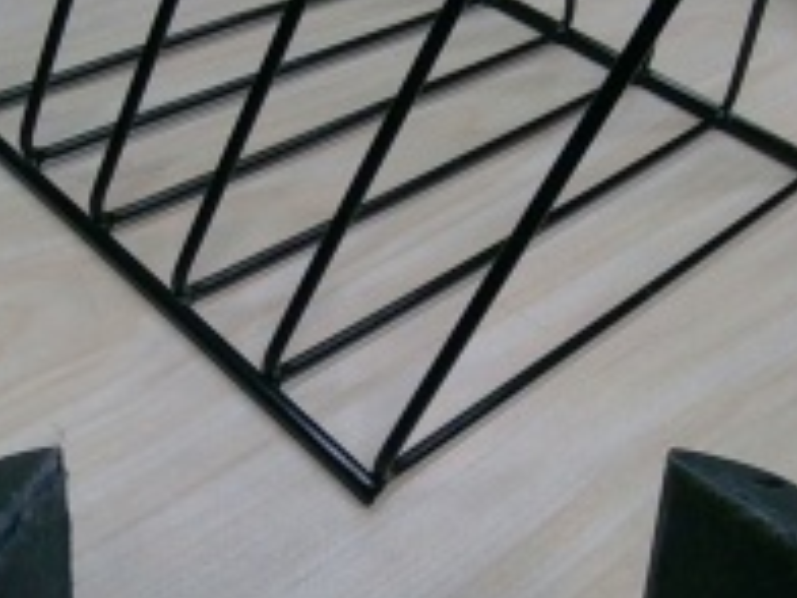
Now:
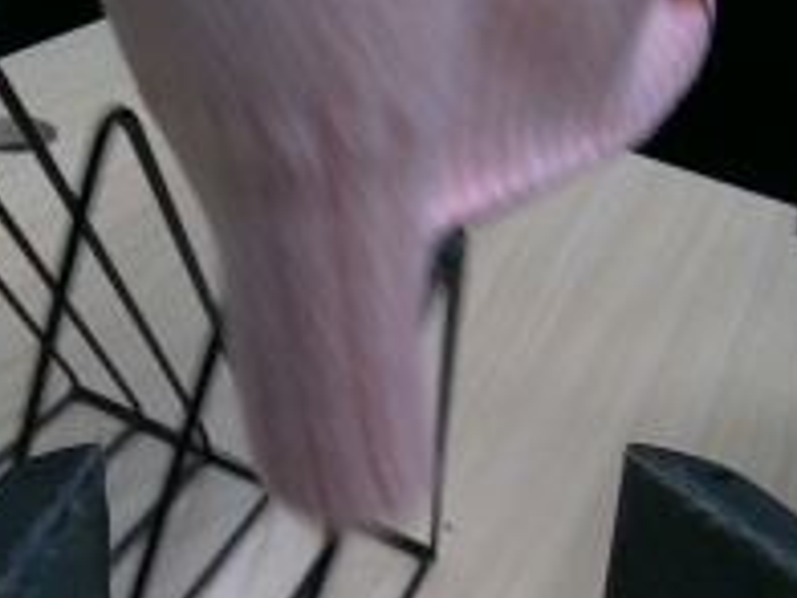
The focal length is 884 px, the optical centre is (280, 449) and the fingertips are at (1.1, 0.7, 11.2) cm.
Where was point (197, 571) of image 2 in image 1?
[520, 119]
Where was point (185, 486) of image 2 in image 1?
[531, 50]
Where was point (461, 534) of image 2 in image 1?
out of view
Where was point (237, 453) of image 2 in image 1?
[609, 45]
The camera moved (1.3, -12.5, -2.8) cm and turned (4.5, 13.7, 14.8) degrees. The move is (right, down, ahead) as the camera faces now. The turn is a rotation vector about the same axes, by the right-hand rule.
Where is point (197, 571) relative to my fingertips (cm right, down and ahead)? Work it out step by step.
In image 1: (520, 119)
Lens distortion: small
With the camera's turn undone = (520, 119) rotated by (-4.5, -13.7, -14.8) degrees = (224, 181)
Shift in y = 181 - 571 = -390 px
Pixels from centre = 181 - 449 = -268 px
Depth = (focal length * move down - pixels from centre * move ahead) / shift = (884 * (-12.5) - (-268) * (-2.8)) / (-390) = (-11050 - 750.4) / (-390) = -11800.4 / (-390) = 30.3 cm
Right of the camera = (x - centre x) * depth / focal length = (197 - 280) * 30.3 / 884 = -2.8 cm
Down from the camera = (y - centre y) * depth / focal length = (571 - 449) * 30.3 / 884 = 4.2 cm
From the fingertips = (right, down, depth) - fingertips = (-2.8, 4.2, 30.3) - (1.1, 0.7, 11.2) = (-3.9, 3.5, 19.1) cm
Between the fingers? no
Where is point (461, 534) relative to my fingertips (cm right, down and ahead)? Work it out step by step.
In image 1: out of view, so can't triangulate
Depth by eye: about 33.2 cm
Right of the camera = (x - centre x) * depth / focal length = (461 - 280) * 33.2 / 884 = 6.8 cm
Down from the camera = (y - centre y) * depth / focal length = (534 - 449) * 33.2 / 884 = 3.2 cm
From the fingertips = (right, down, depth) - fingertips = (6.8, 3.2, 33.2) - (1.1, 0.7, 11.2) = (5.7, 2.5, 22.0) cm
Between the fingers? no
